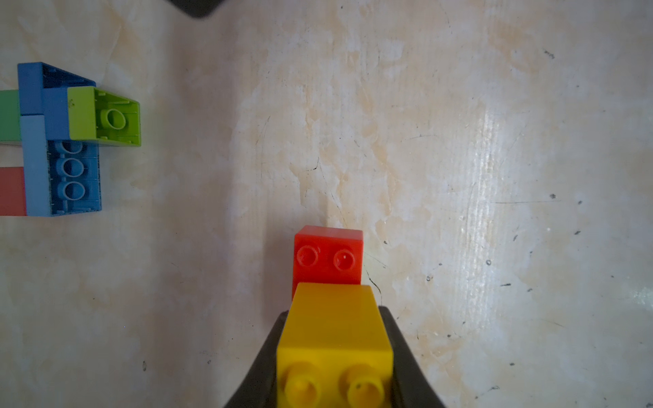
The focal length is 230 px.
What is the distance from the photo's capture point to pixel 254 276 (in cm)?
17.1

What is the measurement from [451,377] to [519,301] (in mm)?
67

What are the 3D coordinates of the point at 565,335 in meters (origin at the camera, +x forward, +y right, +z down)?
(0.147, 0.152, 0.085)

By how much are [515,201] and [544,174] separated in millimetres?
23

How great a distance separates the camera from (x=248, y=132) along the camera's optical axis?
6.54 inches

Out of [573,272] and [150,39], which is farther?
[150,39]

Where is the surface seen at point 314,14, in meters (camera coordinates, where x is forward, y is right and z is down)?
(0.156, -0.010, -0.116)

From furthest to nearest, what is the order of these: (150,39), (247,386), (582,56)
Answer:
1. (150,39)
2. (582,56)
3. (247,386)

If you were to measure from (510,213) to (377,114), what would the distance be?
0.105 meters

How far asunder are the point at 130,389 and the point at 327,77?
28.3cm

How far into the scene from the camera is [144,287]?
184 mm

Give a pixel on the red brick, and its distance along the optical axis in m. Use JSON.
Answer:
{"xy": [329, 255], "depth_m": 0.101}

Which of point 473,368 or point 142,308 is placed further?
point 142,308

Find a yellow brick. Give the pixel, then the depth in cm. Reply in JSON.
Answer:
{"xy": [334, 339], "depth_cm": 6.8}

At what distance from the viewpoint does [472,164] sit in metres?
0.149

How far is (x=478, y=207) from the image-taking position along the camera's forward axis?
0.491 feet

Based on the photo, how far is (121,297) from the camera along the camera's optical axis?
0.187 meters

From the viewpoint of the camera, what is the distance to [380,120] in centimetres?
15.4

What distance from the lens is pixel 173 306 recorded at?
0.596ft
